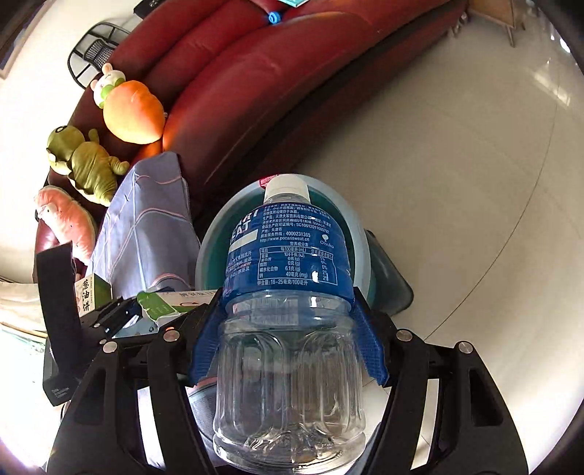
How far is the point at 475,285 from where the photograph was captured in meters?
0.434

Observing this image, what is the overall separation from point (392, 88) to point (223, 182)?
30.68 inches

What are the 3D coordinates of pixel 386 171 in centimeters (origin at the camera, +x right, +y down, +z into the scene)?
(31.7, -20.6, 65.7)

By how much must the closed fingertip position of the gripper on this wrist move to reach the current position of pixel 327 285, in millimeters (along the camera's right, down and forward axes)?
(15, -16, -38)

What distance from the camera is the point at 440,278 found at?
496mm

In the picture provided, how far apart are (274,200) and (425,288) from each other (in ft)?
1.846

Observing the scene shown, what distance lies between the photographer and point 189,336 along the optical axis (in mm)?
72

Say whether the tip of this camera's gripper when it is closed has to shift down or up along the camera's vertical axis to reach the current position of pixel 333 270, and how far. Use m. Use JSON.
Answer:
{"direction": "up", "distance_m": 0.021}

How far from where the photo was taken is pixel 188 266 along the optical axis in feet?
1.044

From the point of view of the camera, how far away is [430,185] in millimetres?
571

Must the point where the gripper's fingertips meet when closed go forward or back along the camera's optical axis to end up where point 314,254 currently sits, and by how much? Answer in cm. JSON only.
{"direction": "back", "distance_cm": 3.2}

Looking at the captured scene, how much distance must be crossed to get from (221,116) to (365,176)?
0.482 m

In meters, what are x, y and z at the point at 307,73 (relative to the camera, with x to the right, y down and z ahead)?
(0.046, -0.401, 0.451)

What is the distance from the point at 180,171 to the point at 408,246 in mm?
633

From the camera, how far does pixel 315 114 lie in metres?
0.576

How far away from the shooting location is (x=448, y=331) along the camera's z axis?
44.2cm

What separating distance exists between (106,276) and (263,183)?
0.459 meters

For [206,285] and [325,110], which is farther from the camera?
[325,110]

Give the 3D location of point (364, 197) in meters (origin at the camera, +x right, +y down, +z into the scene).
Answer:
(0.240, -0.119, 0.677)

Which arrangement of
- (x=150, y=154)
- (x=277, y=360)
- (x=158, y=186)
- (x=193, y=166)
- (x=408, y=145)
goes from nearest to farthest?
(x=277, y=360), (x=158, y=186), (x=193, y=166), (x=408, y=145), (x=150, y=154)

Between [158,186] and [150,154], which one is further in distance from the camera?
[150,154]

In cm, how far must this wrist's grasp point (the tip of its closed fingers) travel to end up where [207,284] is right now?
20.3

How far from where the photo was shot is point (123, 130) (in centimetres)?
64.3

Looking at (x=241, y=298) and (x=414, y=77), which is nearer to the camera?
(x=241, y=298)

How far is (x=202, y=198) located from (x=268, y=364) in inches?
22.04

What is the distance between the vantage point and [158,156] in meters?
0.499

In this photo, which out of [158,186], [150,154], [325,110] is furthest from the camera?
[150,154]
